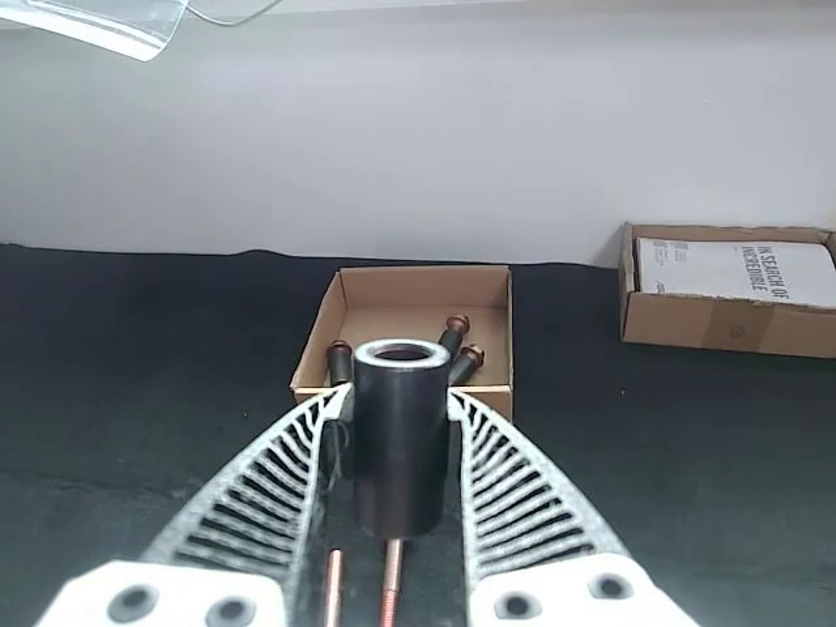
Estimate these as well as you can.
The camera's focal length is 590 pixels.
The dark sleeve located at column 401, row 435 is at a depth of 115 mm.
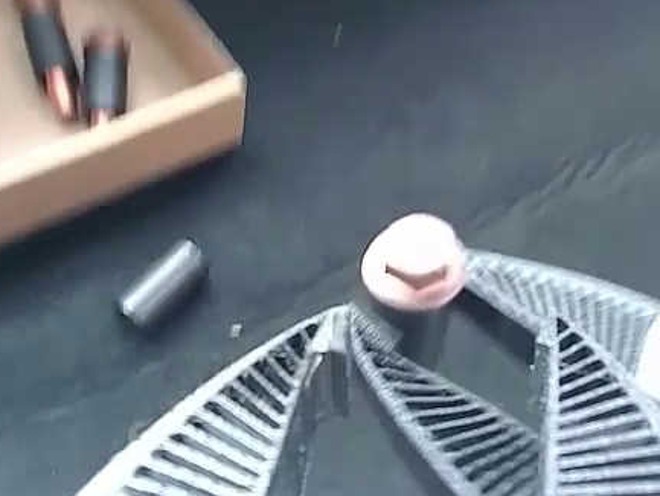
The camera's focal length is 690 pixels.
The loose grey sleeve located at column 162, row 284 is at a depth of 264 mm.
